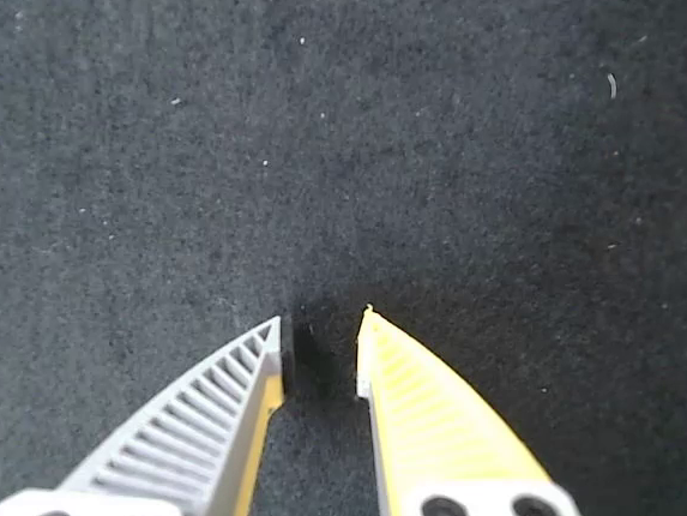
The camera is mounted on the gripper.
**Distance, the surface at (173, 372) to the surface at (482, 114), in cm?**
9.1 centimetres

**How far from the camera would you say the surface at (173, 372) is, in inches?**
5.0 inches

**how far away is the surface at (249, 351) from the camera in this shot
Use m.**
0.111 metres

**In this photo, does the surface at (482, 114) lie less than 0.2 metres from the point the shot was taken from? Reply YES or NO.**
YES

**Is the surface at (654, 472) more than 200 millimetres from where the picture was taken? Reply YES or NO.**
NO

